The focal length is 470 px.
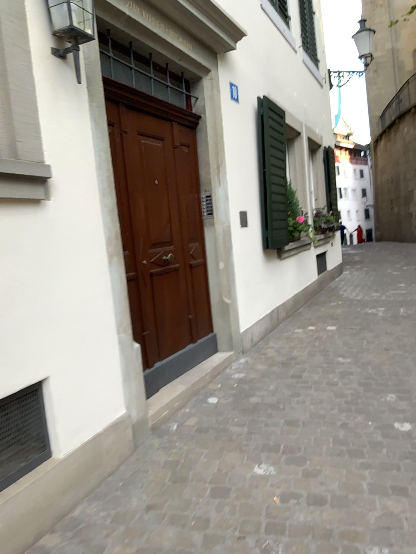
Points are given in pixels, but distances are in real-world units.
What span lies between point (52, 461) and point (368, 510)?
1.33m

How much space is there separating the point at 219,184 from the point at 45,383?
7.86 feet

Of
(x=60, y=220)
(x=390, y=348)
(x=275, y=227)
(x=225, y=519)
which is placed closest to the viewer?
(x=225, y=519)

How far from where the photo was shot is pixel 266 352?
13.3 ft

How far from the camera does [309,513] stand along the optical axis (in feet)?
6.19

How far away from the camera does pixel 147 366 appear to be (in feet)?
9.75

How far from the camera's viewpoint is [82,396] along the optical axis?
2.18 meters

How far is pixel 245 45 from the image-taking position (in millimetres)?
4391

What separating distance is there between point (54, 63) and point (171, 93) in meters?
1.48

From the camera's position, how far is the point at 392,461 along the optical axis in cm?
223

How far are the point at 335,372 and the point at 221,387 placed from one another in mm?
880

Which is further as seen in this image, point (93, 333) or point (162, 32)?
point (162, 32)

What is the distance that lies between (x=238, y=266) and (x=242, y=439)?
1.81m

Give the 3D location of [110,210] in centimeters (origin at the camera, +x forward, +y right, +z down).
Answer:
(249, -52, -33)

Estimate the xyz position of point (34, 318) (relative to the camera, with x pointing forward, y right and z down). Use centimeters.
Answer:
(194, -72, 20)

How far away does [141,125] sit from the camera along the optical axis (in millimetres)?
3109

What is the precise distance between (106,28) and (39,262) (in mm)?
1518

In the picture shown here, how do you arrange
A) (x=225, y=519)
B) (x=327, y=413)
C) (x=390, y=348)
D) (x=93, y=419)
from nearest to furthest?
1. (x=225, y=519)
2. (x=93, y=419)
3. (x=327, y=413)
4. (x=390, y=348)

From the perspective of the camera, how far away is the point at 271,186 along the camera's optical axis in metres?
4.86

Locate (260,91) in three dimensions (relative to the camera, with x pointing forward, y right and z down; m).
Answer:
(4.80, 0.55, -1.86)

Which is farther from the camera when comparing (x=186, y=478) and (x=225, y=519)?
(x=186, y=478)

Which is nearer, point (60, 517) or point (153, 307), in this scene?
point (60, 517)

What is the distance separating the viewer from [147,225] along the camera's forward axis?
3.15m
